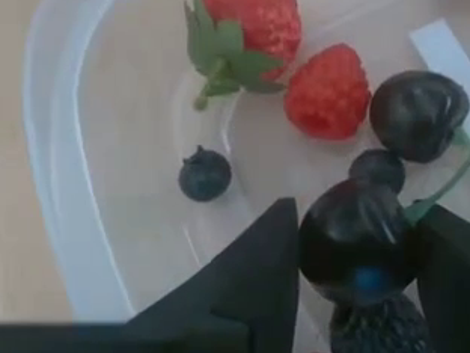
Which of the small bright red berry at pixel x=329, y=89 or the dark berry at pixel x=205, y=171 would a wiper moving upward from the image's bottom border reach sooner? The dark berry.
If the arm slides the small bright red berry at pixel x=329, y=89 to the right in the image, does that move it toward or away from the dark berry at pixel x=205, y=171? Away from.
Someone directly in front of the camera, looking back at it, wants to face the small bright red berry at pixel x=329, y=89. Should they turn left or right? Left.
